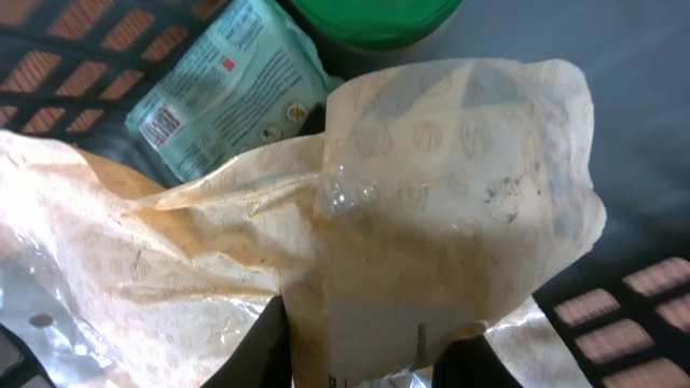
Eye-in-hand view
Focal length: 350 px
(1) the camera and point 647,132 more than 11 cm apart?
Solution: yes
